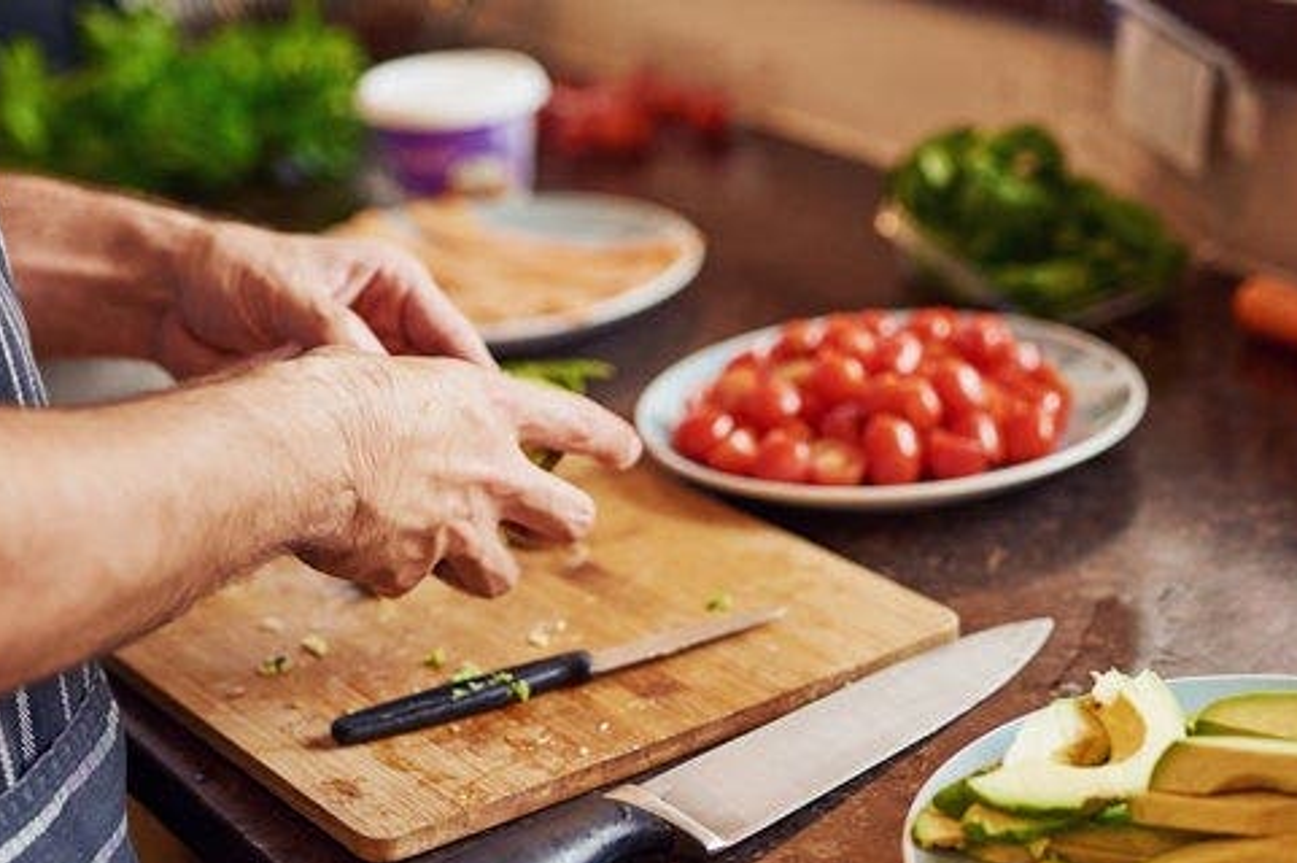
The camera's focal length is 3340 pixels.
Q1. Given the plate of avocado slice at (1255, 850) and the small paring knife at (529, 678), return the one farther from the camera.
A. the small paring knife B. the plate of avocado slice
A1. A

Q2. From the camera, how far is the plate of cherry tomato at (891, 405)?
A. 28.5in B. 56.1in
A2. B

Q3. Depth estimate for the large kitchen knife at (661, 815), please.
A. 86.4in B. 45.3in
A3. B

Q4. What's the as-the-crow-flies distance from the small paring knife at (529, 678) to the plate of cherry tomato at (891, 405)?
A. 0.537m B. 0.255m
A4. B

